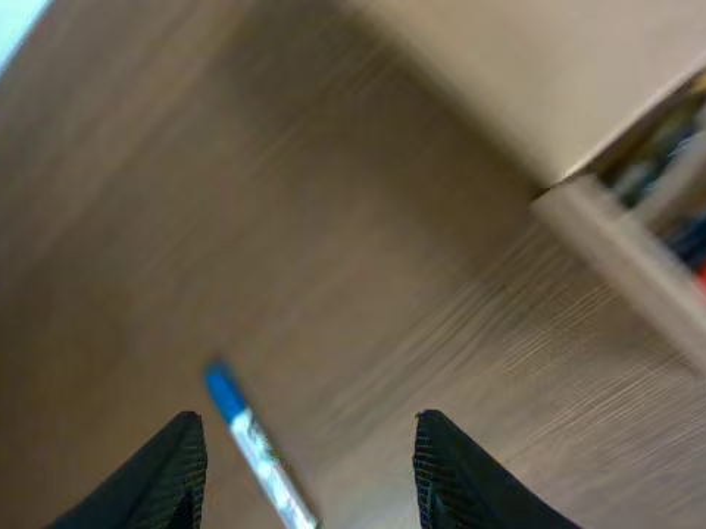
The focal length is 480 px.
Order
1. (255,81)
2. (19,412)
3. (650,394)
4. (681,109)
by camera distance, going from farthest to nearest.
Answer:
(19,412) > (255,81) > (650,394) > (681,109)

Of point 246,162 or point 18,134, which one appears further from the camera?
point 18,134

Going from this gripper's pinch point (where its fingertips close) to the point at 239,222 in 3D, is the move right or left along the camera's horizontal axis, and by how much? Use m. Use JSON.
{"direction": "left", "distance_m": 0.074}

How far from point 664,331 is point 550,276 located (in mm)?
64

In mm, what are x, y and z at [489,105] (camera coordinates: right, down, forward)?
(56, -66, 202)

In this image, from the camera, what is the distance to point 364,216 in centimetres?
31.7

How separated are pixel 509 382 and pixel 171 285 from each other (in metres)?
0.25

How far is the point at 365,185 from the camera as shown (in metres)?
0.32

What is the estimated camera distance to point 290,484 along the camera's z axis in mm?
336

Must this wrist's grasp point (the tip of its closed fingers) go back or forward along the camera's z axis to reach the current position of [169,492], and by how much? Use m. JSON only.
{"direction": "back", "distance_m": 0.025}

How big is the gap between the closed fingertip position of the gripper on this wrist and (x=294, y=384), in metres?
0.25

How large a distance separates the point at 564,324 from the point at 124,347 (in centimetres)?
32.1

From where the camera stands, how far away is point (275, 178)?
33.1 cm

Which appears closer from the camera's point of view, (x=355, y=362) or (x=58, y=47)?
(x=355, y=362)

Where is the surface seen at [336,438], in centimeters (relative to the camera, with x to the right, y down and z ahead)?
(-1.2, 12.1, 33.1)

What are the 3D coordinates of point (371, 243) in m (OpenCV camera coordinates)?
(0.011, -0.014, 0.317)

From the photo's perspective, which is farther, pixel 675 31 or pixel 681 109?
pixel 681 109

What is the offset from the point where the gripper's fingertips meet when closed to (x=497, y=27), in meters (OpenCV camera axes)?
(0.070, -0.135, 0.113)

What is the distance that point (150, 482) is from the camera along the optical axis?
0.208ft

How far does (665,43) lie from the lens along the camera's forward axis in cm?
18.4

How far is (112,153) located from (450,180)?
262mm

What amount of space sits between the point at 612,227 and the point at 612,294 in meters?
0.11

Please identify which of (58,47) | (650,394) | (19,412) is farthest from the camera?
(19,412)

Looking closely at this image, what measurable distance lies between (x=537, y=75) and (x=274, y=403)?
26.2 cm

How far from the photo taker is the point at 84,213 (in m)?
0.38

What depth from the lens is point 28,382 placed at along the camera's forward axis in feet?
1.32

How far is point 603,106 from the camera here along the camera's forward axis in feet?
0.62
